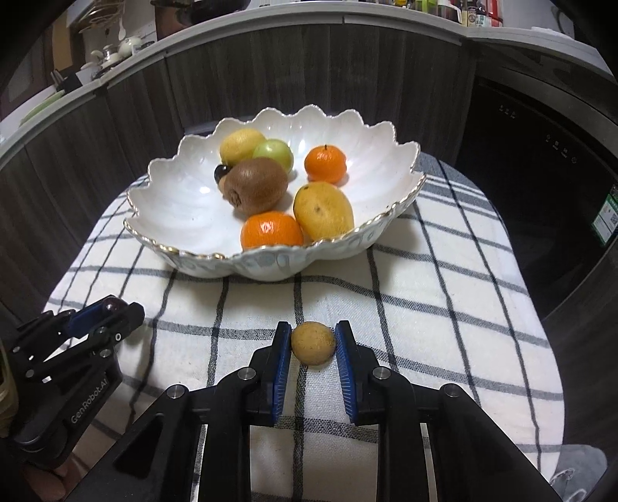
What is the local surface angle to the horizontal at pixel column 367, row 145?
56 degrees.

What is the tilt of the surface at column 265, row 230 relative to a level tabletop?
21 degrees.

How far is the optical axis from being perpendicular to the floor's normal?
47 degrees.

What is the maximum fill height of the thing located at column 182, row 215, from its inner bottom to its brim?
62 mm.

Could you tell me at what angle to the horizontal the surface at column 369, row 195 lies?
33 degrees.

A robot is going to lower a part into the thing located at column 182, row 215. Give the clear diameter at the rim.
274 mm.

